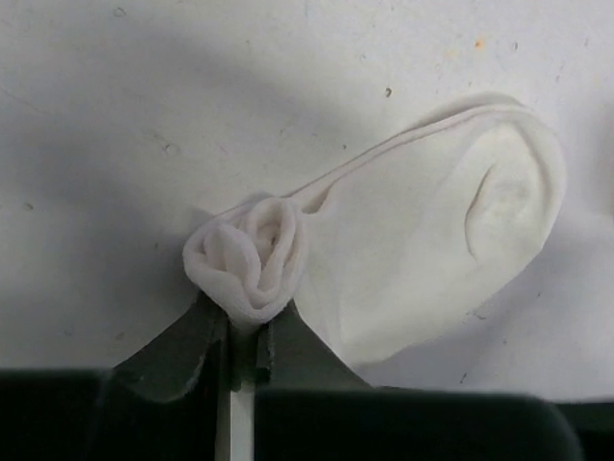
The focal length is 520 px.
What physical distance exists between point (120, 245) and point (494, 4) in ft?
0.49

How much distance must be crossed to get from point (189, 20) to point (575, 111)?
19.0 centimetres

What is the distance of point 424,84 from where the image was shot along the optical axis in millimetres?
176

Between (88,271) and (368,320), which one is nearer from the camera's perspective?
(88,271)

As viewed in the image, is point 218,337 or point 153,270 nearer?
point 218,337

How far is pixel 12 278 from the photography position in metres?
0.12

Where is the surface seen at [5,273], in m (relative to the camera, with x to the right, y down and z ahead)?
(-0.071, 0.010, 0.116)

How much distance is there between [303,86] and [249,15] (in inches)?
1.03

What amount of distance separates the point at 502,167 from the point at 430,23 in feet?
0.23

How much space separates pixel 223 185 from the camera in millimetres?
143

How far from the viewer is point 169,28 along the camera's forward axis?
118mm

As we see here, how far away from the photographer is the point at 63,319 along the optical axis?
130mm

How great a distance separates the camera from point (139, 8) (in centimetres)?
11.2

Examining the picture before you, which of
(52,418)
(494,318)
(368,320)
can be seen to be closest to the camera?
(52,418)

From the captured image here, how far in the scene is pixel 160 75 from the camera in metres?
0.12

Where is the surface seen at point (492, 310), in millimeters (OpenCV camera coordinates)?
(92, 40, 263)

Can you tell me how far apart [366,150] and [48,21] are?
10.2 centimetres

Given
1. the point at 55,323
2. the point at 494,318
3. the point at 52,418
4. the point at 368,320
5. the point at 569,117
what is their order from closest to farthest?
the point at 52,418
the point at 55,323
the point at 368,320
the point at 569,117
the point at 494,318

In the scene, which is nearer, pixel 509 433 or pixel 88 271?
pixel 509 433

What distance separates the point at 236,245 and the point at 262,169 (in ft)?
0.08

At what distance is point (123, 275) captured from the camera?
5.32 inches

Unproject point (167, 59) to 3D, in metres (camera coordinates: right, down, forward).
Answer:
(-0.033, -0.041, 0.121)

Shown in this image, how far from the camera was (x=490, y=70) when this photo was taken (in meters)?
0.19
